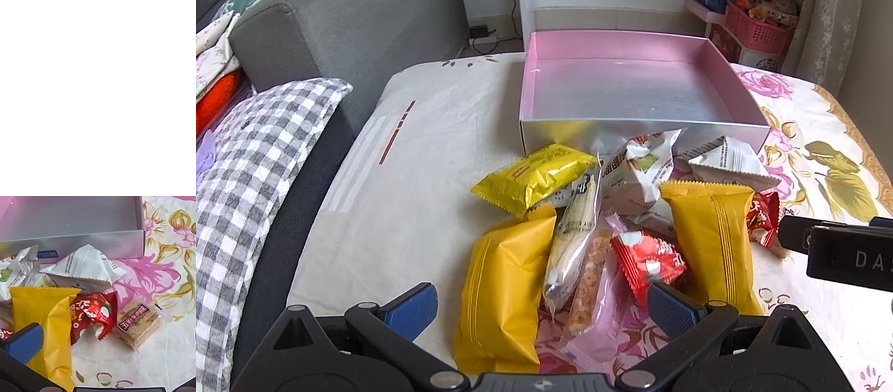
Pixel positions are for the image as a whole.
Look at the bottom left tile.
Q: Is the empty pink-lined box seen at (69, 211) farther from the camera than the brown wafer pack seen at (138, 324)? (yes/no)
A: yes
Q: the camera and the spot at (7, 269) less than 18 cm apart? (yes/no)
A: no
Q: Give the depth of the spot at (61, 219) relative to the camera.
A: 36 cm
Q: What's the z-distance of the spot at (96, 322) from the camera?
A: 22 cm
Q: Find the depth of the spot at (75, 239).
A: 27 cm
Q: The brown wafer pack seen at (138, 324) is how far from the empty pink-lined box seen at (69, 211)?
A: 24 cm
